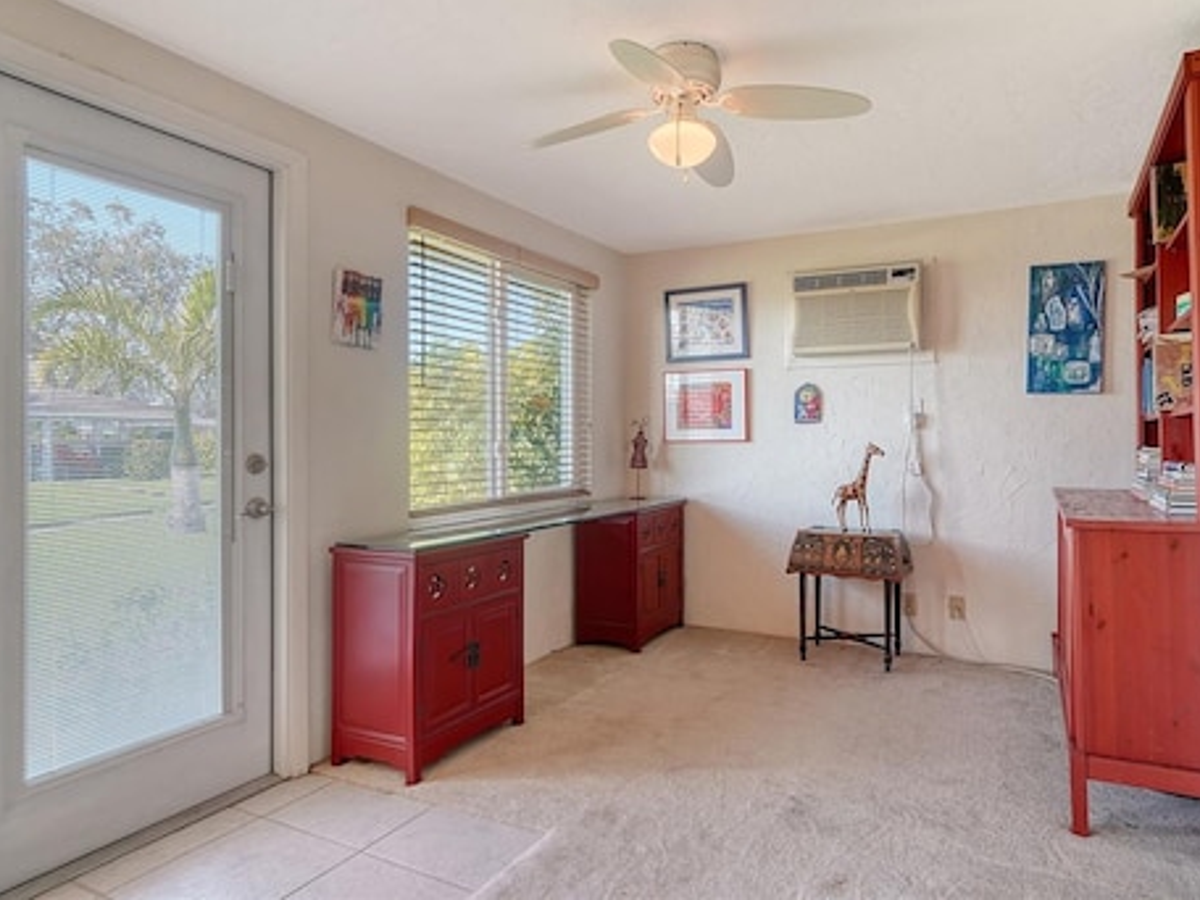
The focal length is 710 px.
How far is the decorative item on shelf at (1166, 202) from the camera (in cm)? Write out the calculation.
Opposite edges: (1168, 162), (1168, 242)
Actual size ≈ 27.1 cm
Size in the image = 242 - 162 = 80 px
Distance = focal length · actual size / size in the image = 710 · 27.1 / 80 = 240.5 cm
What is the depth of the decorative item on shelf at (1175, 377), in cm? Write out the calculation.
Opposite edges: (1173, 332), (1175, 414)
Actual size ≈ 29.8 cm
Size in the image = √((1175 - 1173)² + (414 - 332)²) = 82 px
Distance = focal length · actual size / size in the image = 710 · 29.8 / 82 = 258.0 cm
